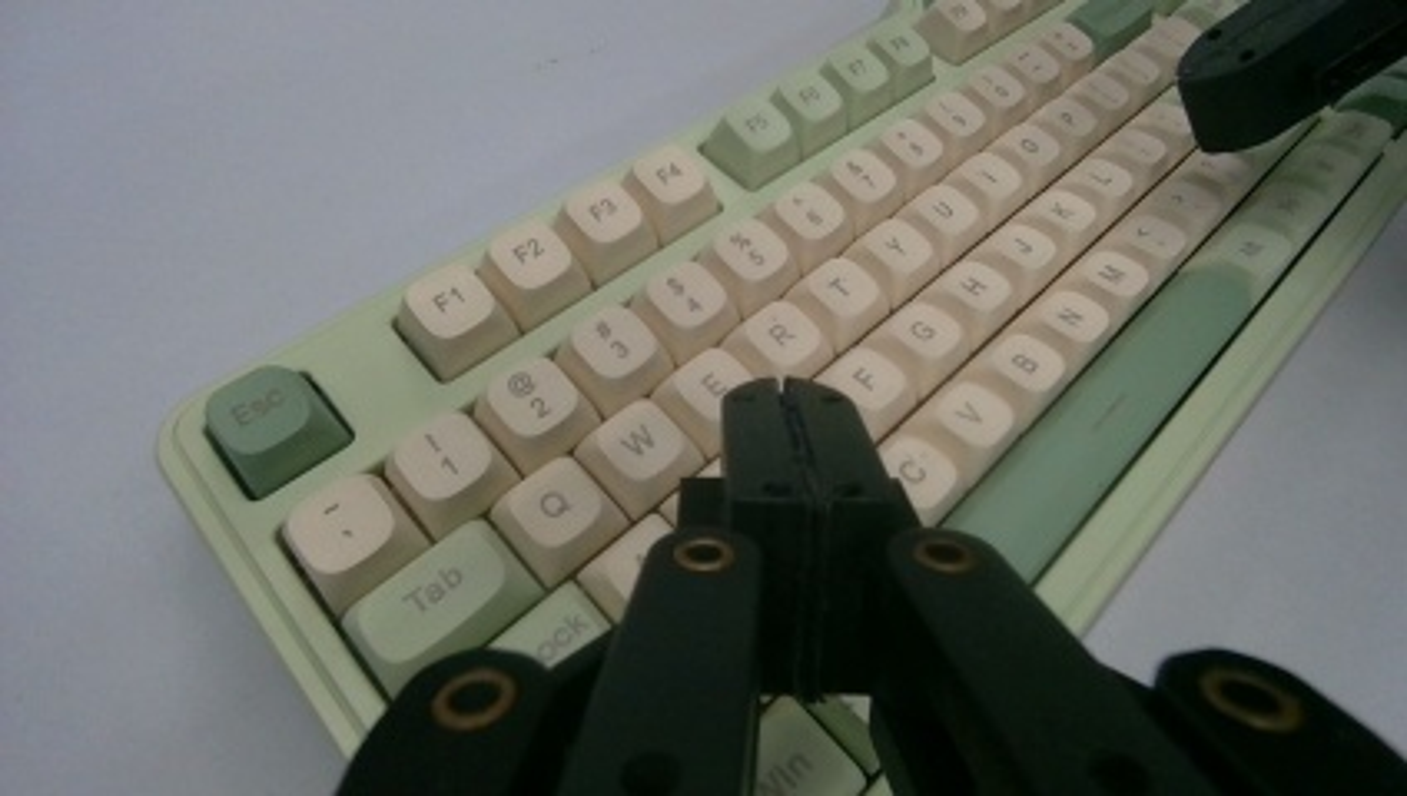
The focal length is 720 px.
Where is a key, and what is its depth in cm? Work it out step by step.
Pixel: (353, 538)
Edge pixels: (315, 491), (381, 579)
Size in pixels = √((381 − 315)² + (579 − 491)²) = 110 px
Physical size ≈ 1.8 cm
Depth = focal length × physical size ÷ size in pixels = 720 × 1.8 ÷ 110 = 11.8 cm
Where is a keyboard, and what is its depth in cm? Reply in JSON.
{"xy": [944, 233], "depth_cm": 16.8}
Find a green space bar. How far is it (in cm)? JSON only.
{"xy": [1053, 475], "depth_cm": 13.6}
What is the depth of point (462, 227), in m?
0.205
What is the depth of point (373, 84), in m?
0.241
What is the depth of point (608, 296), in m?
0.154
